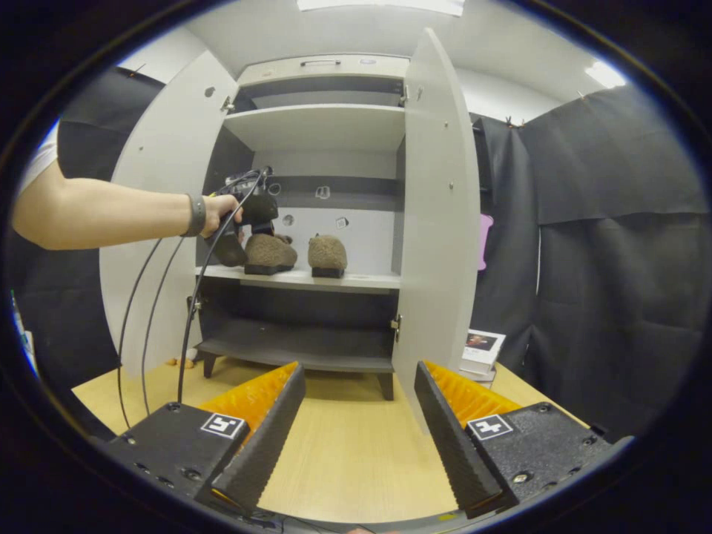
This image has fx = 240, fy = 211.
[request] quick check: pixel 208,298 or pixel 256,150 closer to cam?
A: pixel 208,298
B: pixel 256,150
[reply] A
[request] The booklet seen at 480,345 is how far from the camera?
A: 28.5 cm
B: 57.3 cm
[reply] B
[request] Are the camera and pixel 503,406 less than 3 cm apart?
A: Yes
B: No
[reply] B
